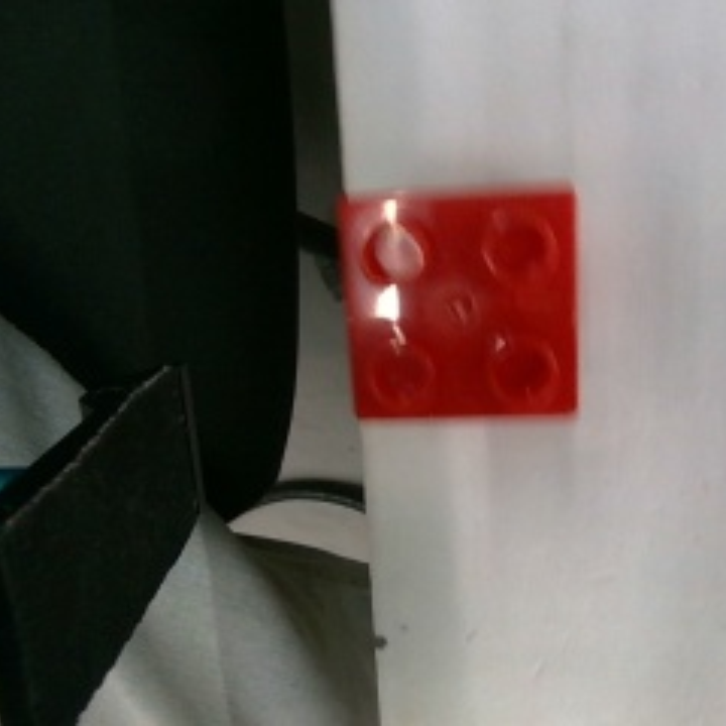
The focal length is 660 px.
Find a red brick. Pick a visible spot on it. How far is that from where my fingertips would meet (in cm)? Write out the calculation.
Where the fingertips would meet: pixel (477, 400), depth ≈ 11.2 cm
Red brick: pixel (461, 304), depth ≈ 8.8 cm
Ahead = object depth - fingertip depth = 8.8 - 11.2 = -2.4 cm
Right of the fingertips ≈ -0.4 cm
Down from the fingertips ≈ -1.4 cm
Total distance = sqrt(ahead^2 + right^2 + down^2) = sqrt((-2.4)^2 + (-0.4)^2 + (-1.4)^2) = 2.8 cm
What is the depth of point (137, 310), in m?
0.236
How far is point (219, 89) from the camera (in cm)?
23.4
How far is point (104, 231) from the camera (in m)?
0.229
